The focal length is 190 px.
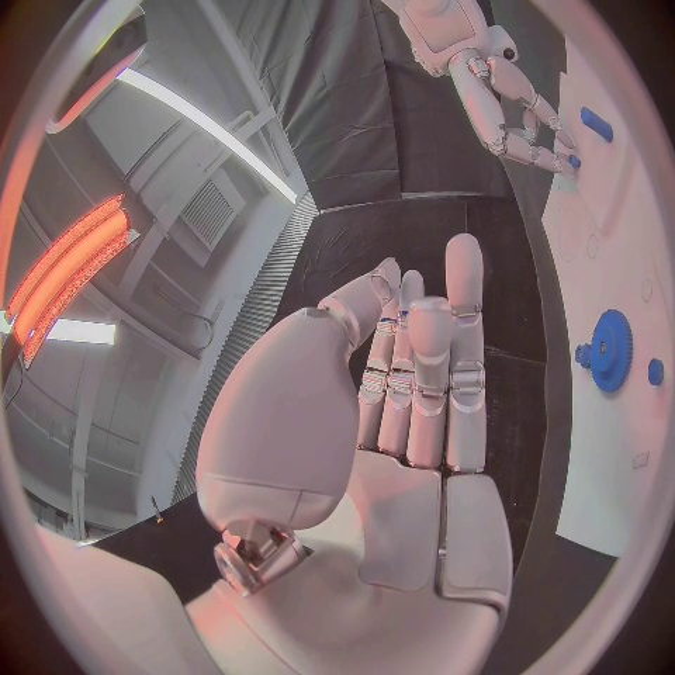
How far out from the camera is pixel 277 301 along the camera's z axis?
1218 mm

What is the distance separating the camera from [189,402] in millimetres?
1207

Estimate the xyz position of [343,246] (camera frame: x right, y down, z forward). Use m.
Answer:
(0.018, -0.434, 1.087)

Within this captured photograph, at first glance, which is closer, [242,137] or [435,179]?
[435,179]

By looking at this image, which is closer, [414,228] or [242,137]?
[414,228]

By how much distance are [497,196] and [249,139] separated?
231.7 cm

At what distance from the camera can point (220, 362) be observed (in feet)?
4.248

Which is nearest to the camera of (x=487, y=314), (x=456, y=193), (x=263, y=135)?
(x=487, y=314)

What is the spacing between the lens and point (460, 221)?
81.2cm

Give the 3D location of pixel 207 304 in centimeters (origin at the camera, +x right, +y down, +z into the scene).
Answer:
(-118.9, -23.9, 145.0)

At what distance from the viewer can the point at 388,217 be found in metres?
1.035

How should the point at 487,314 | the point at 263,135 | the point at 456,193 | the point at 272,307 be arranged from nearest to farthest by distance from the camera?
the point at 487,314 → the point at 456,193 → the point at 272,307 → the point at 263,135

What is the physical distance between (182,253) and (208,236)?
0.278 m

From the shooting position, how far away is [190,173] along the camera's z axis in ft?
3.419

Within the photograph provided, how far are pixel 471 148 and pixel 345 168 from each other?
762mm

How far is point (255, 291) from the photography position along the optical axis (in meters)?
1.408

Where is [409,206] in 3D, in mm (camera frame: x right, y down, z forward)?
(413, -632, 998)

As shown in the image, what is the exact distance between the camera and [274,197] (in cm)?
181.3

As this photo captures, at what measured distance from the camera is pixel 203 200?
4.252 feet

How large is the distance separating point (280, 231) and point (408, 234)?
4.197 feet

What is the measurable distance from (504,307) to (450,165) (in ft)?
2.200

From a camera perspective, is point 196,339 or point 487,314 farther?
point 196,339

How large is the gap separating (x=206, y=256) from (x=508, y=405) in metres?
2.218
